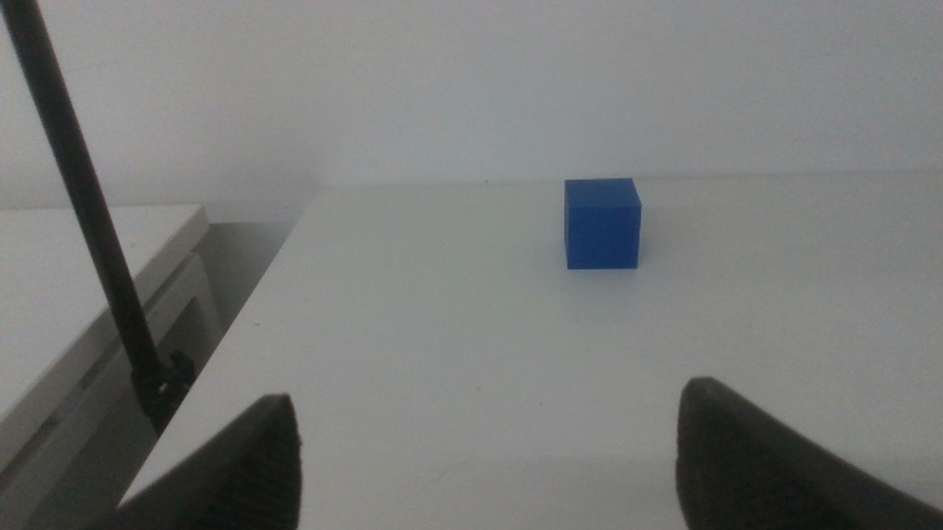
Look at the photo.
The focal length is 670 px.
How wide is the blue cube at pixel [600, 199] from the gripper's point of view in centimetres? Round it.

5 cm

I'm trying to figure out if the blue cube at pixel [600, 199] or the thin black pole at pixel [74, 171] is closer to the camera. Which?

The thin black pole

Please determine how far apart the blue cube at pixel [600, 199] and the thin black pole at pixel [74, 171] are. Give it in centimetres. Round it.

33 cm

